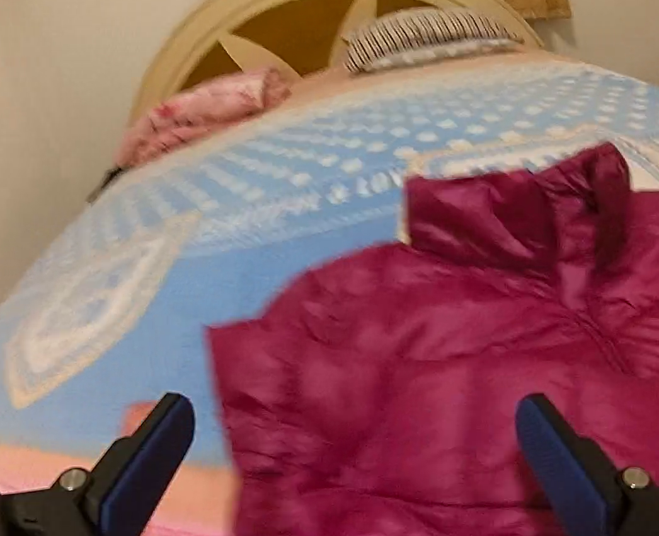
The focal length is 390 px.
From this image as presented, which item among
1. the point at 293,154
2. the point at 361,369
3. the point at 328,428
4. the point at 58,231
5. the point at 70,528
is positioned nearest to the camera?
the point at 70,528

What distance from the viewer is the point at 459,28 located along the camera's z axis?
1076mm

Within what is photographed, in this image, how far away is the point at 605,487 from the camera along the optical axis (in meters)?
0.055

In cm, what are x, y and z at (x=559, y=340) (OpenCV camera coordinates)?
(13.1, 4.1, 19.1)

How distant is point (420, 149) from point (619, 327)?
1.251ft

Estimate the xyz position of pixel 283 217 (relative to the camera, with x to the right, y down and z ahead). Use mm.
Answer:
(-54, -59, 449)

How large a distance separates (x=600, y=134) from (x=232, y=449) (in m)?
0.554

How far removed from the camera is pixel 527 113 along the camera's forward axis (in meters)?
0.532

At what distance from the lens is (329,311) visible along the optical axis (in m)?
0.245

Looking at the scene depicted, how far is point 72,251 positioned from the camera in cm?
67.0

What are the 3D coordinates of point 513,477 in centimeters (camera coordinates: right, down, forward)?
(7.2, 8.2, 12.4)

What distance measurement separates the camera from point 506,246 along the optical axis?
233 millimetres

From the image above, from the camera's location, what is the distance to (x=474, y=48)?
1.057 meters

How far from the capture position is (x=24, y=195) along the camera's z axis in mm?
1453

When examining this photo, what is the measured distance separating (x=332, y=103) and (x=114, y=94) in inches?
50.61

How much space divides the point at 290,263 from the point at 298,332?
135 millimetres

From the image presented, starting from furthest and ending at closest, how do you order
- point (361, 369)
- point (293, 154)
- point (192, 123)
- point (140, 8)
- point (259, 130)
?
point (140, 8) > point (192, 123) > point (259, 130) > point (293, 154) > point (361, 369)

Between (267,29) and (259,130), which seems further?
(267,29)

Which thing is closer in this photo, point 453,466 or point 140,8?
point 453,466

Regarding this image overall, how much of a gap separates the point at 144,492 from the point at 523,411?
0.103m

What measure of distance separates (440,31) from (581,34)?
2.717ft

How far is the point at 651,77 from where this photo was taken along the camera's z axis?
4.071ft

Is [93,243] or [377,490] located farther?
[93,243]
